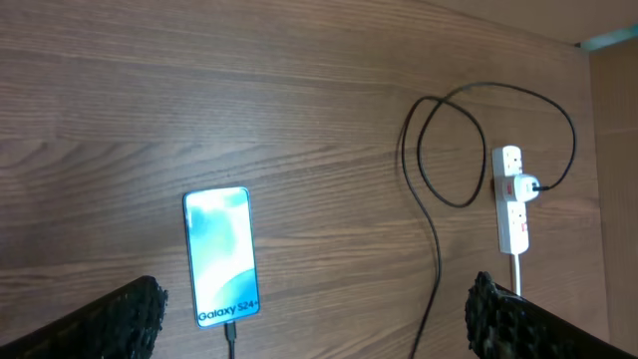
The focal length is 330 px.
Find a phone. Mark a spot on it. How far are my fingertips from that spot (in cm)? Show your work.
Where the fingertips would meet: at (316, 295), depth ≈ 9.5 cm
Phone: at (215, 207), depth ≈ 38.3 cm
Forward = object depth - fingertip depth = 38.3 - 9.5 = 28.8 cm
Right of the fingertips ≈ -12.2 cm
Down from the fingertips ≈ -0.1 cm
Total distance = √(forward² + right² + down²) = √(28.8² + (-12.2)² + (-0.1)²) = 31.3 cm
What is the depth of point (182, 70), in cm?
38.2
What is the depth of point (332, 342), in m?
0.46
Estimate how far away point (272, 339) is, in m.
0.42
